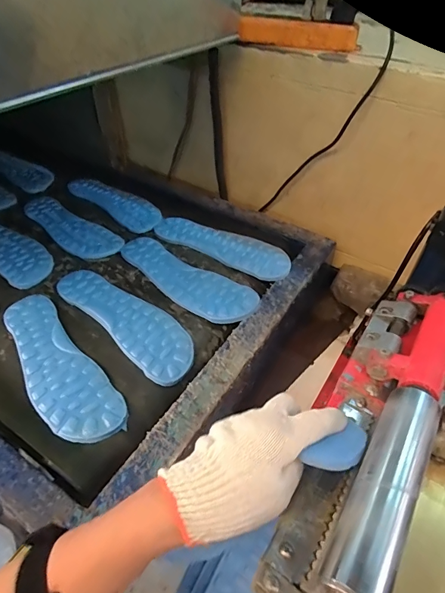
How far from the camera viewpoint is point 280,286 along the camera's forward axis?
0.600 m

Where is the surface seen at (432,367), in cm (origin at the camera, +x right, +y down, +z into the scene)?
(17.7, 6.0, 32.7)

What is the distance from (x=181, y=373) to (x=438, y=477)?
29.3 centimetres

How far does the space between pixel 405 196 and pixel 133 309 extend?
46.0 centimetres

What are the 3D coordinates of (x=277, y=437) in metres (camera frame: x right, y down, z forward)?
(0.039, 0.100, 0.275)

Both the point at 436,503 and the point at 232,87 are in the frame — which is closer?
the point at 436,503

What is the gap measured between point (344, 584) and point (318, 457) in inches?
3.08

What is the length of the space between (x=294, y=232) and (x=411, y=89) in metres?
0.275

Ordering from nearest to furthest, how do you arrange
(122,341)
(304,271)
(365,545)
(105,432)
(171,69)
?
(365,545) < (105,432) < (122,341) < (304,271) < (171,69)

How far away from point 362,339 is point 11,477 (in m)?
0.381

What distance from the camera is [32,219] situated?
0.729 m

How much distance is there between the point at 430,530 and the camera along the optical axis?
0.287 m

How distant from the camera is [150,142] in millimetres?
852

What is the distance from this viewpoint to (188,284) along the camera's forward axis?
0.592 metres

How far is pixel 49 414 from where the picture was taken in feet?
1.436

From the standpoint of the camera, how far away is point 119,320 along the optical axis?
549mm

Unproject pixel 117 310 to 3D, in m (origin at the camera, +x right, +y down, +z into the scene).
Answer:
(-0.152, 0.020, 0.562)

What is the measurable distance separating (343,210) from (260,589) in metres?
0.579

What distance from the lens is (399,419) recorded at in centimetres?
29.2

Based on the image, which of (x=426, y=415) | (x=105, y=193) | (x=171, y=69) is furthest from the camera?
(x=105, y=193)

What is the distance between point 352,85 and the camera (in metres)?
0.552

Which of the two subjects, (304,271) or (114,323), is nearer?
(114,323)

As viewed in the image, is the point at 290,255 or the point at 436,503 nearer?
the point at 436,503
